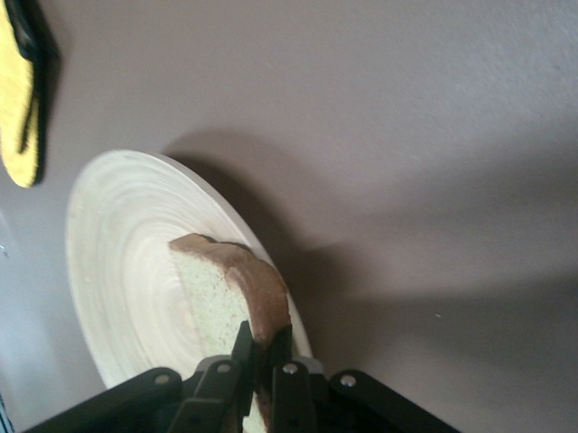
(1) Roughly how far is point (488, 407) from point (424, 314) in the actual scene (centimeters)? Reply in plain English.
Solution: About 5.4 centimeters apart.
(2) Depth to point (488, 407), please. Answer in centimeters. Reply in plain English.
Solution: Point (488, 407) sits about 17.4 centimeters away.
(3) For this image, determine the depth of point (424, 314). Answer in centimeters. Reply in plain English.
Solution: Maybe 18.4 centimeters.
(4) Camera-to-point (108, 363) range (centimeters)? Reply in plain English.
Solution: 36.5 centimeters or so.
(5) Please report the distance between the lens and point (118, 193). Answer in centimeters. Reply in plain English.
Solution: Roughly 28.4 centimeters.
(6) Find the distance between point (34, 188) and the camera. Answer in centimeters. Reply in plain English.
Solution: Looks like 48.6 centimeters.
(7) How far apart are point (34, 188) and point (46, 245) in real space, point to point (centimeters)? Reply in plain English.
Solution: Somewhere around 8.5 centimeters.
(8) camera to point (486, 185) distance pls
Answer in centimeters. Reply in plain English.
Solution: 15.3 centimeters, roughly.
